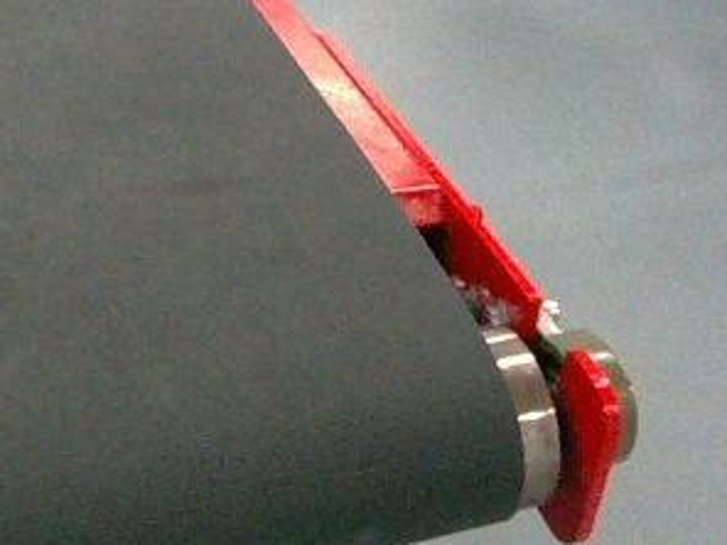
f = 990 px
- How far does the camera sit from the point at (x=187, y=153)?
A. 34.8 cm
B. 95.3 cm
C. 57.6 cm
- C
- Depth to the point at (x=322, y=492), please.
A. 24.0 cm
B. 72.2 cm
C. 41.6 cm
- C
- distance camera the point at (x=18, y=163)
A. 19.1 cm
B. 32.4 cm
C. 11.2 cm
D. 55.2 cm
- D
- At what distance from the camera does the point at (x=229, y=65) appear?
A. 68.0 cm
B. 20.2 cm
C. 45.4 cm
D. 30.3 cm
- A
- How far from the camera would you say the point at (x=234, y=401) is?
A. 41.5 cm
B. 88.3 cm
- A
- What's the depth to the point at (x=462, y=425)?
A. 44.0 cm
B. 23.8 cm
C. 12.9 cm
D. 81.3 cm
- A
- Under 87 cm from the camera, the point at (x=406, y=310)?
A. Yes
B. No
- A
